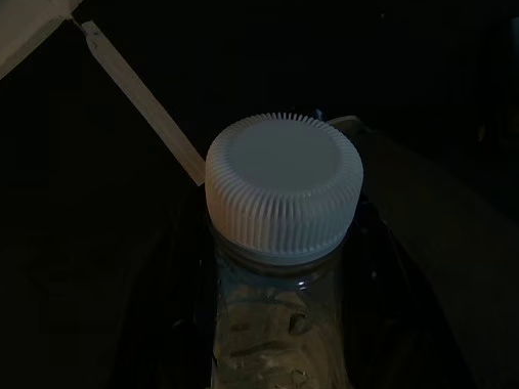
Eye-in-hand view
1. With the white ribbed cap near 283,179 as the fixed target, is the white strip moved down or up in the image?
Down.
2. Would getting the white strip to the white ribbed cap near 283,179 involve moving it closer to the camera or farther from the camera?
Closer.
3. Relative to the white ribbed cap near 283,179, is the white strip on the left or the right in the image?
Left.
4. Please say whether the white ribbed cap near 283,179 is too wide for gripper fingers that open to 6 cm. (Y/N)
N.
